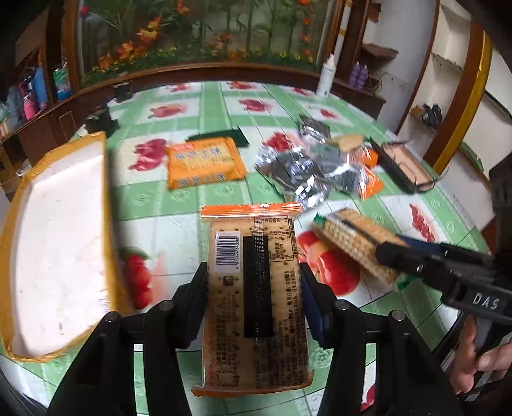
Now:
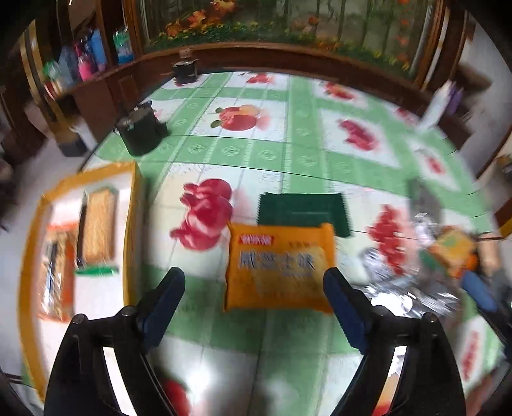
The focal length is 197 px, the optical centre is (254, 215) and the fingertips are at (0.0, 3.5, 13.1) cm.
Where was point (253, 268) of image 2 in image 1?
[183, 159]
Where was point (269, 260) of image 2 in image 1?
[192, 154]
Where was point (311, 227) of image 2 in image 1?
[218, 138]
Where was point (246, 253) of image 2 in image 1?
[178, 153]
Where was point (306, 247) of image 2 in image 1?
[214, 145]
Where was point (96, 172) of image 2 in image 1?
[76, 144]
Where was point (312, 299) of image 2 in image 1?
[224, 166]
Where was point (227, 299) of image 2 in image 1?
[169, 178]
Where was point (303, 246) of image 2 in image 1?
[212, 145]
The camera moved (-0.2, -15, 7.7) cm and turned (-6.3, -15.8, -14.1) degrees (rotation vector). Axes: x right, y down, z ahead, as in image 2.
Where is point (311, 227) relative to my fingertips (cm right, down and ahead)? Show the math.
Same point in image 1: (218, 138)
Lens distortion: small
Without the rotation = (218, 138) rotated by (6.3, 15.8, 14.1) degrees = (296, 112)
Disparity in y = 112 - 227 = -115 px
Pixels from centre = 112 - 215 = -103 px
Depth = (focal length · move down - pixels from centre · move ahead) / disparity = (197 · (-15) - (-103) · 7.7) / (-115) = (-2955 - (-793.1)) / (-115) = -2161.9 / (-115) = 18.8 cm
Right of the camera ≈ 5.7 cm
Down from the camera ≈ 1.2 cm
Offset = (right, down, depth) - fingertips = (5.7, 1.2, 18.8) - (0.0, 3.5, 13.1) = (5.7, -2.3, 5.7) cm
Between the fingers? no
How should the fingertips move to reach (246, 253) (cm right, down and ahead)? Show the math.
Same point in image 1: (178, 153)
Lens distortion: too large to triangulate
Depth by eye ≈ 15.8 cm
Right of the camera ≈ -0.6 cm
Down from the camera ≈ 3.2 cm
Offset = (right, down, depth) - fingertips = (-0.6, 3.2, 15.8) - (0.0, 3.5, 13.1) = (-0.6, -0.3, 2.7) cm
Between the fingers? no
